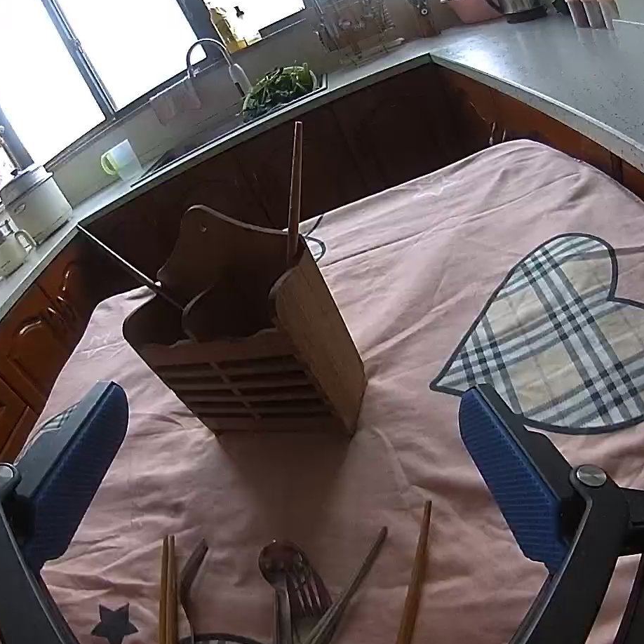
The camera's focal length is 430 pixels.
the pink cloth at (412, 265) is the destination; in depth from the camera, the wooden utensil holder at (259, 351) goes farther
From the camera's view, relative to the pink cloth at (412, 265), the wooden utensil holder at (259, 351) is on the left.
